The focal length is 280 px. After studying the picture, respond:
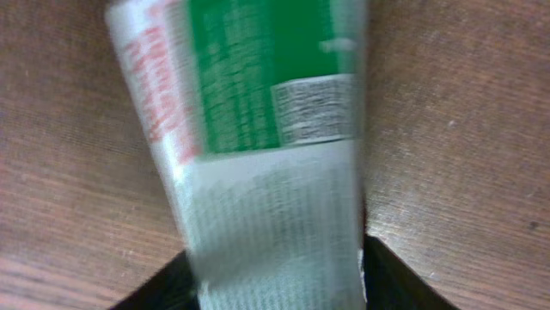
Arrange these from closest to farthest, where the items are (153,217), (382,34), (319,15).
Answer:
(319,15)
(382,34)
(153,217)

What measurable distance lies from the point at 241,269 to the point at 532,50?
10.6cm

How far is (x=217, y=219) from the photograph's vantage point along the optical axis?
6.6 centimetres

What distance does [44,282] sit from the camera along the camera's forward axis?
0.380ft

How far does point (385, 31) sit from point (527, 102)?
0.168ft

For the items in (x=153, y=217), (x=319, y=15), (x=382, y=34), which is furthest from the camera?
(x=153, y=217)

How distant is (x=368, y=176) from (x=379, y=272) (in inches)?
1.26

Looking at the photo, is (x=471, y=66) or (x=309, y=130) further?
(x=471, y=66)

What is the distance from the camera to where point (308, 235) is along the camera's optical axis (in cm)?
6.6

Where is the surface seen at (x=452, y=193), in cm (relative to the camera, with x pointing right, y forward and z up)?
(6.3, 9.7, -1.4)

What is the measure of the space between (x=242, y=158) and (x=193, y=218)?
0.065ft

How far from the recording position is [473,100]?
0.089 metres

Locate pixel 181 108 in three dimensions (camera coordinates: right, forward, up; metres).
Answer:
(-0.020, 0.062, 0.010)

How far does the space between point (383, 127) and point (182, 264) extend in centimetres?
7.4

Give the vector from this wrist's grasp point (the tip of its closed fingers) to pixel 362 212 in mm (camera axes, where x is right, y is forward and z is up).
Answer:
(33, 6, 14)

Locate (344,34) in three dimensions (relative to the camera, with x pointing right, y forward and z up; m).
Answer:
(0.016, 0.062, 0.027)

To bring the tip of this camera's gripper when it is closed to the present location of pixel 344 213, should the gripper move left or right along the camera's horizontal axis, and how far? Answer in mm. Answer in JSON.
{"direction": "right", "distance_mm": 17}

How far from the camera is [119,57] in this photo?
9.1 centimetres

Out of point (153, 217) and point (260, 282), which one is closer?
point (260, 282)

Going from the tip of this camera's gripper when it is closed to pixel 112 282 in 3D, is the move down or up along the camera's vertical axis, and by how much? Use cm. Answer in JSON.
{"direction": "down", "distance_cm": 1.8}

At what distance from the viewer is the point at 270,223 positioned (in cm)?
6.5

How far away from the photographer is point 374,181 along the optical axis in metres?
0.097

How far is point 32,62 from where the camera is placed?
93 millimetres

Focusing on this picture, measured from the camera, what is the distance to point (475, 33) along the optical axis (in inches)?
3.29

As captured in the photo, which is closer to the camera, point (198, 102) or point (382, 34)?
point (198, 102)

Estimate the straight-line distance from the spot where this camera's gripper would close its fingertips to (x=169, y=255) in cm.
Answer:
4.3
